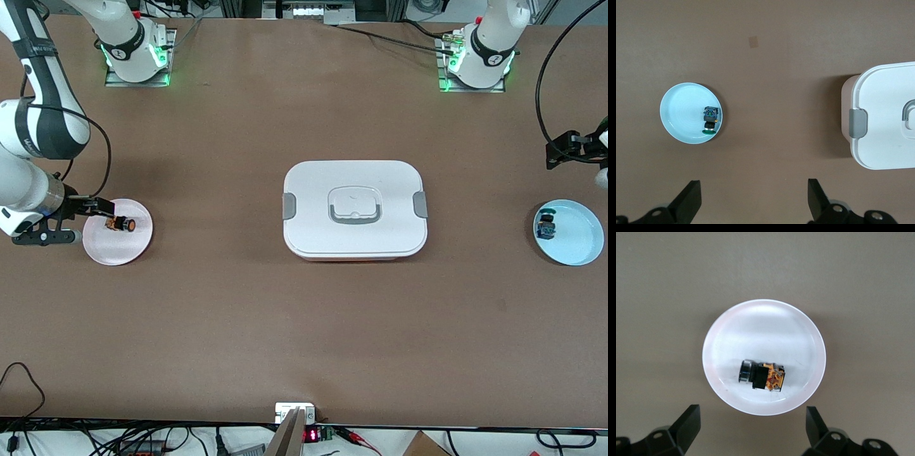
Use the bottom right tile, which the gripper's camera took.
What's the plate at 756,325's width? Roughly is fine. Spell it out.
One hundred eighty-five millimetres

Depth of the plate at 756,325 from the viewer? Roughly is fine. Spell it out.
Two hundred seventy-five millimetres

